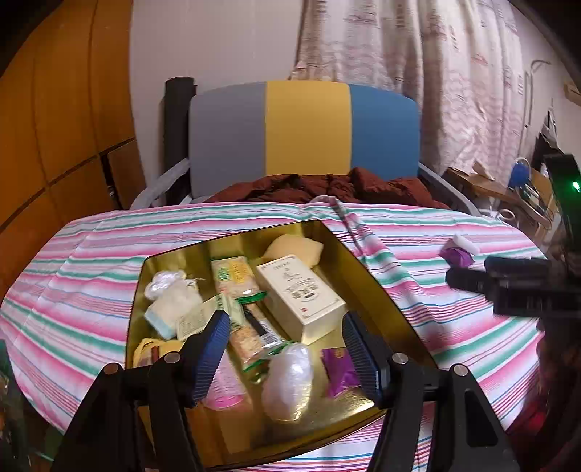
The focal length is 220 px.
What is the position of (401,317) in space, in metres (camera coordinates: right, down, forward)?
(0.118, 0.065, 0.198)

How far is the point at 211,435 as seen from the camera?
0.147 meters

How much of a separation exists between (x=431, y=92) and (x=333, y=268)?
44.10 inches

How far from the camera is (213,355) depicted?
86 millimetres

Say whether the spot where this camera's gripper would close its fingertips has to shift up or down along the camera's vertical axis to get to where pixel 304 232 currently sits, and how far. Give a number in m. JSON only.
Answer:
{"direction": "up", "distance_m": 0.067}

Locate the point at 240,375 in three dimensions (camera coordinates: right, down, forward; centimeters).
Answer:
(-4.6, 12.7, 20.3)

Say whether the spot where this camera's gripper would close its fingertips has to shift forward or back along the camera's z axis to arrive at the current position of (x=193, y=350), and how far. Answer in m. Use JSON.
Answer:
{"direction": "back", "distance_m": 0.053}

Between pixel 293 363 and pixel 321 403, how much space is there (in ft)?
0.195

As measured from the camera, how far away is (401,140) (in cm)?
85.3

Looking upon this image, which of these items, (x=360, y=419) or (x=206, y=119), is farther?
(x=206, y=119)

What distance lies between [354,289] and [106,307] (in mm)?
376

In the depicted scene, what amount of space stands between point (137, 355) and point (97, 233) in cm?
47.2

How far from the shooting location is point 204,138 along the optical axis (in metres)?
0.884

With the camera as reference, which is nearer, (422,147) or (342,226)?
(342,226)

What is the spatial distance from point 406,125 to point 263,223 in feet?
3.021

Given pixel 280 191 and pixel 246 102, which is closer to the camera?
pixel 280 191

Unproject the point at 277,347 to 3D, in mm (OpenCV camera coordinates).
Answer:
(-8, 93, 208)

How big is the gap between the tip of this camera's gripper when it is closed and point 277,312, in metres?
0.107

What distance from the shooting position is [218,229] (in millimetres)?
419

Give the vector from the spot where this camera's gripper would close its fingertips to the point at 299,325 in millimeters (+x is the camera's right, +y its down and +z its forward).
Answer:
(13, 33, 72)

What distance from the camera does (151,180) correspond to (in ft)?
4.166

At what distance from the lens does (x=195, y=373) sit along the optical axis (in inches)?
2.64

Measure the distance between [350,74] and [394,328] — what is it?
1206mm

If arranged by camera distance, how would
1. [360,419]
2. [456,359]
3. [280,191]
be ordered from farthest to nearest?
[280,191] → [456,359] → [360,419]

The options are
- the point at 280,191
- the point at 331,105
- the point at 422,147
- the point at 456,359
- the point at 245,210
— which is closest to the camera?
the point at 456,359

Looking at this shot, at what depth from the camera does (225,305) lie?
209mm

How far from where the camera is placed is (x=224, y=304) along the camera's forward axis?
210 mm
